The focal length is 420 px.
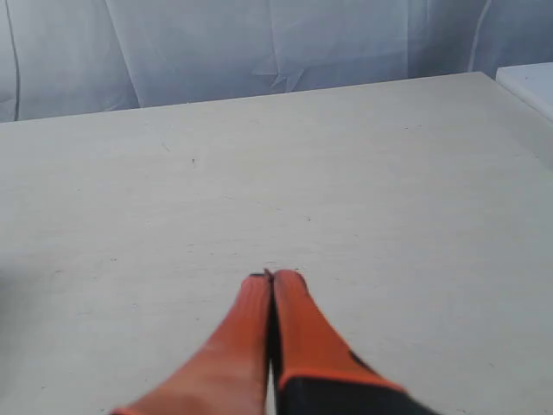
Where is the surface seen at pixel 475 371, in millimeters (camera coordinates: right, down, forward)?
(130, 118, 278)

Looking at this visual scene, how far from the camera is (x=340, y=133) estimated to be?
0.554 meters

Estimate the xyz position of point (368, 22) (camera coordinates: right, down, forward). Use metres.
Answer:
(0.152, -0.272, 0.696)

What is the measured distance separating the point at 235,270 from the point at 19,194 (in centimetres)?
29.9

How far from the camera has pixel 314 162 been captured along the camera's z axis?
0.501 m

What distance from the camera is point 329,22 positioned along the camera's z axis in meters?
0.694

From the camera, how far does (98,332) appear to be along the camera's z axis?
32.9 cm

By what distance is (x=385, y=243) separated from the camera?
1.249 ft

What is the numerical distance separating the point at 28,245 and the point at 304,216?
0.893ft

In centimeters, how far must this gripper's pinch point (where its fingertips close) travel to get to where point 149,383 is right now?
21.5

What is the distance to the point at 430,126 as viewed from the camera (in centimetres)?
54.5

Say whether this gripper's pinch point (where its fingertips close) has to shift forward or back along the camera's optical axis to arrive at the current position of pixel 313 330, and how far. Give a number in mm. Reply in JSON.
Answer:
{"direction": "back", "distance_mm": 35}

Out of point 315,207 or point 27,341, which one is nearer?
point 27,341

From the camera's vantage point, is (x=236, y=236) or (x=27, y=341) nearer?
(x=27, y=341)

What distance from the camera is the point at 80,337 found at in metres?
0.327

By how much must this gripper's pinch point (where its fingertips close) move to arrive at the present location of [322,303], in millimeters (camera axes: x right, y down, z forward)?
(38, 57, 212)

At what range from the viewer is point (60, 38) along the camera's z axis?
2.270 feet

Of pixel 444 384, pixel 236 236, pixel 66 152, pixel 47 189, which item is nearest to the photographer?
pixel 444 384

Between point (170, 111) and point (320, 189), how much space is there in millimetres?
311

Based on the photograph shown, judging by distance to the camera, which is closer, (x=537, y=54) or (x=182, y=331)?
(x=182, y=331)

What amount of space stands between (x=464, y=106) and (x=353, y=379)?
0.585 metres

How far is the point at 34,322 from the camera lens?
34.3cm

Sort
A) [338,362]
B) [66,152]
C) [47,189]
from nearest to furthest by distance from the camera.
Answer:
1. [338,362]
2. [47,189]
3. [66,152]

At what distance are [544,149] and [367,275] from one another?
283 millimetres

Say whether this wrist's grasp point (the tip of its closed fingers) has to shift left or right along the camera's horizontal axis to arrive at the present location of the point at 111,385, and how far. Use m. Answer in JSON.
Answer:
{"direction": "left", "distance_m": 0.111}

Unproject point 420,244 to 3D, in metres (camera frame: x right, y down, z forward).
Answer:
(0.128, 0.048, 0.376)

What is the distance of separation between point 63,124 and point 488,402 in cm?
63.4
